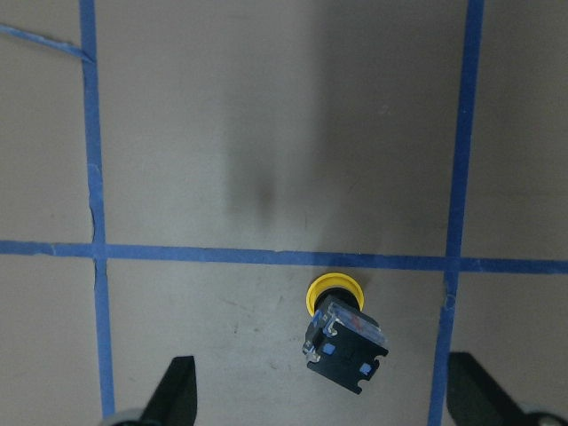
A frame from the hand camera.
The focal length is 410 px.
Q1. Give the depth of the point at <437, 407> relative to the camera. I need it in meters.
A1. Around 0.298 m.

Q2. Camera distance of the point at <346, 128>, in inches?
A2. Roughly 10.2 in from the viewpoint.

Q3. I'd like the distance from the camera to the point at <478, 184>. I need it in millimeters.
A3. Maybe 264 mm.

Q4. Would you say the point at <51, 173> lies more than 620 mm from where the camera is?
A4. no

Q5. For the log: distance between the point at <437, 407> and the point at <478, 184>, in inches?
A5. It comes to 6.5 in.

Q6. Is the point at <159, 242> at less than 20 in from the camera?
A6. yes

